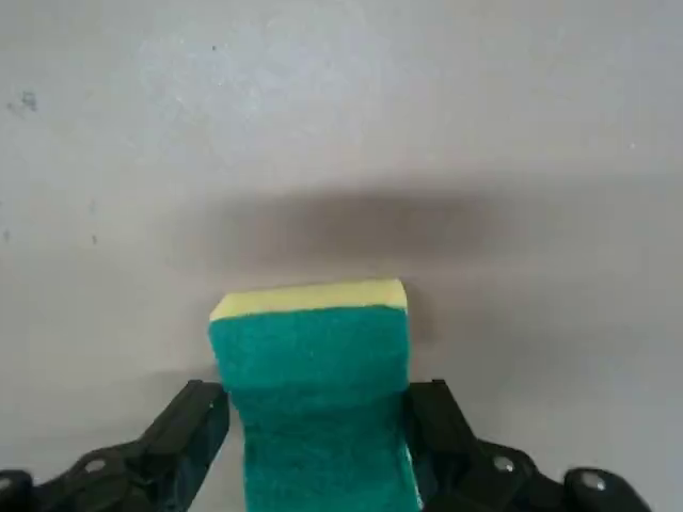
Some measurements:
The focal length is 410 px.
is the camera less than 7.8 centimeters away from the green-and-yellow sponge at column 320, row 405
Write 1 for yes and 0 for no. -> 0
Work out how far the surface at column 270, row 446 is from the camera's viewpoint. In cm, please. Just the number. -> 14.4
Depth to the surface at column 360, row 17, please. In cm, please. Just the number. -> 13.9
